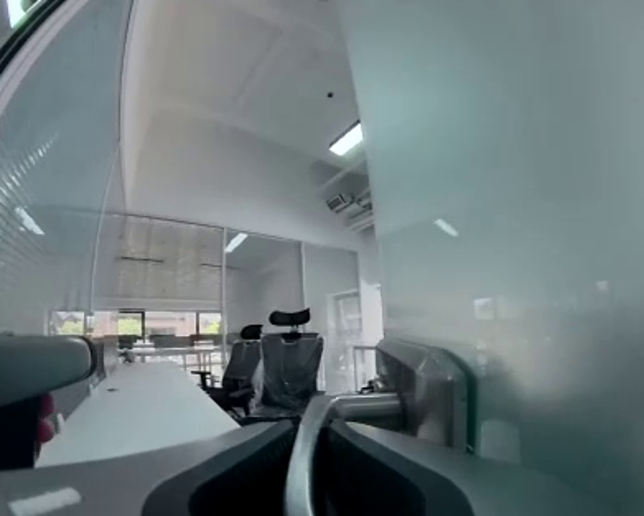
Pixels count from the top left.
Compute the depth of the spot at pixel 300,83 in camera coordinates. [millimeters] Estimated at 2713 mm.
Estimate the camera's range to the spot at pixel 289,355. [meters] 1.805 m.
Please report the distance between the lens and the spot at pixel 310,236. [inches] Maybe 159.2 in.
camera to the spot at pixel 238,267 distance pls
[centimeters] Maybe 331.5 cm.
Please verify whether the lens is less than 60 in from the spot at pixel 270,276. Nope
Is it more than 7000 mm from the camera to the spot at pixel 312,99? Nope
